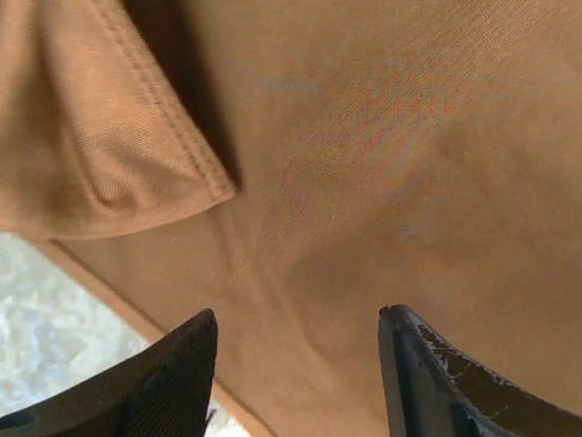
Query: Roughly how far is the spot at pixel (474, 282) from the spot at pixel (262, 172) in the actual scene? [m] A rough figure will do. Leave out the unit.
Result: 0.07
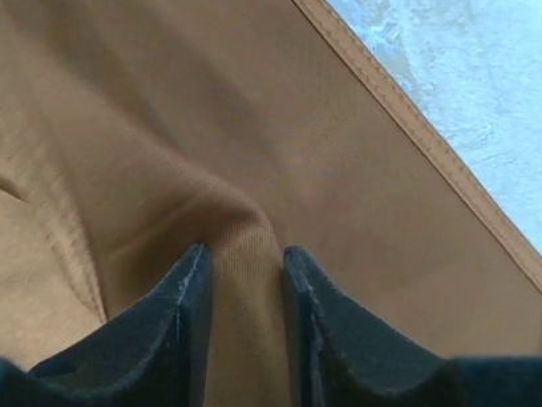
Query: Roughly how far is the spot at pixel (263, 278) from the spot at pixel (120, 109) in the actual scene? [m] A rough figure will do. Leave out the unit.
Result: 0.07
